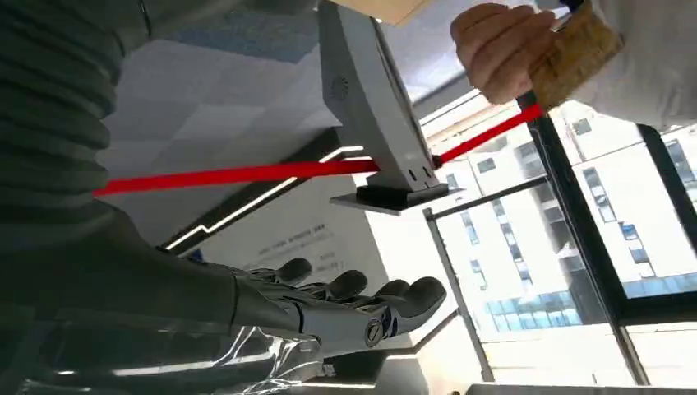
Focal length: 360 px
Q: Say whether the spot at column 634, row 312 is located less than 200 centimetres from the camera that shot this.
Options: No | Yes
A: No
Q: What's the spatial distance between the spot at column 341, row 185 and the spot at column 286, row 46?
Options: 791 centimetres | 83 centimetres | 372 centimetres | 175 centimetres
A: 175 centimetres
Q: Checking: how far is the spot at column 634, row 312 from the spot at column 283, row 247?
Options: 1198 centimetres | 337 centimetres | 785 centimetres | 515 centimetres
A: 337 centimetres
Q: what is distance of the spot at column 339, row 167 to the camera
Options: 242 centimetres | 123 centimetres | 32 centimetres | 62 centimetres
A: 123 centimetres
